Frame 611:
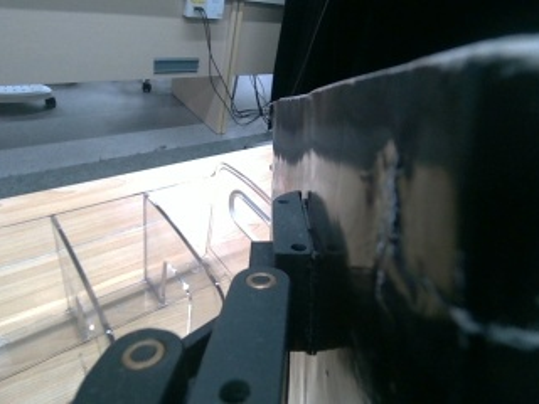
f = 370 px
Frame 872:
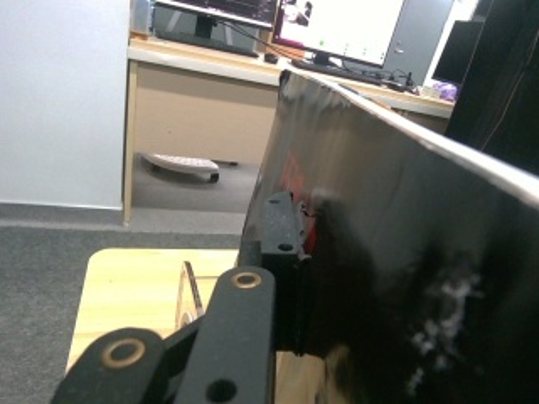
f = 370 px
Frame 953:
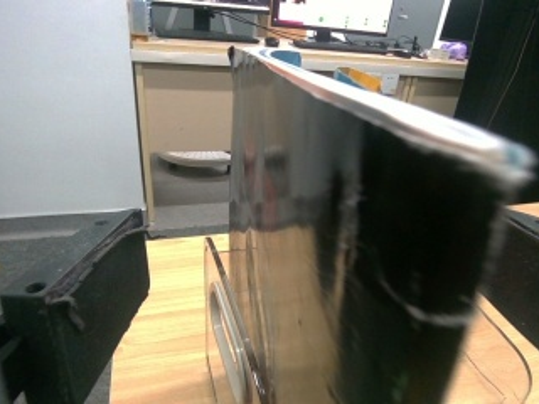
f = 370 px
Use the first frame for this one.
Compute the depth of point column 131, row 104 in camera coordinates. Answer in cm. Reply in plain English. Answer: The distance between the lens and point column 131, row 104 is 204 cm.
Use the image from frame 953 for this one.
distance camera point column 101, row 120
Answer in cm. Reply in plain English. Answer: The distance from the camera to point column 101, row 120 comes out to 135 cm.
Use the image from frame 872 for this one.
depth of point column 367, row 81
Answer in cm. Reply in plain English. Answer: The range from the camera to point column 367, row 81 is 172 cm.
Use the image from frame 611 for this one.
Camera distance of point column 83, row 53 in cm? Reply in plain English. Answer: Looking through the camera, point column 83, row 53 is about 137 cm away.
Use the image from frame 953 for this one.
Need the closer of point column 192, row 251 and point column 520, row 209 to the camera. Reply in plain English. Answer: Comparing how far point column 192, row 251 and point column 520, row 209 are from the camera, the nearer is point column 192, row 251.
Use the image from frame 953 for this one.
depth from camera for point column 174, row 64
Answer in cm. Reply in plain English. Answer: The distance from the camera to point column 174, row 64 comes out to 134 cm.
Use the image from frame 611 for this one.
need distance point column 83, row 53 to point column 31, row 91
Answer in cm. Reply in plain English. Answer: A straight line from point column 83, row 53 to point column 31, row 91 would be 56 cm long.
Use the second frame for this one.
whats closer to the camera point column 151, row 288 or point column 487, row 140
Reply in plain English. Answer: Of point column 487, row 140 and point column 151, row 288, the one nearer the lens is point column 151, row 288.
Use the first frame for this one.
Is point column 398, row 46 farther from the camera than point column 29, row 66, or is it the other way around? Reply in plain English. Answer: Measured from the camera, the farther of point column 398, row 46 and point column 29, row 66 is point column 398, row 46.
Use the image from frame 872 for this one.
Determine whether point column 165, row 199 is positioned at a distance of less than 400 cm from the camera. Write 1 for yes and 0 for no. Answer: 1
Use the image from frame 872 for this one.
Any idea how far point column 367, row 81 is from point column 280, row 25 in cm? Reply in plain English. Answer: A string stretched from point column 367, row 81 to point column 280, row 25 would measure 48 cm.
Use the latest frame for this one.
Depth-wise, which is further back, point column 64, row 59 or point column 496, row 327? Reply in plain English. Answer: Comparing point column 496, row 327 and point column 64, row 59, the more distant object is point column 64, row 59.
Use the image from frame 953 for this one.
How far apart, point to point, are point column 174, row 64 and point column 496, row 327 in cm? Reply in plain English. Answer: In the real scene, point column 174, row 64 and point column 496, row 327 are separated by 129 cm, point to point.
